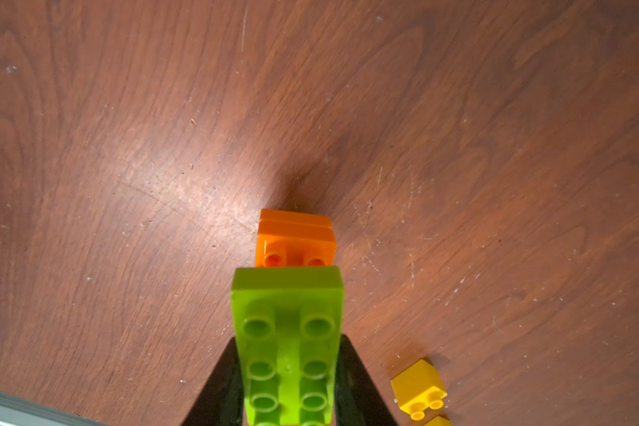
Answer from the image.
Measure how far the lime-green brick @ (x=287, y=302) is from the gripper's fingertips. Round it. 0.03 m
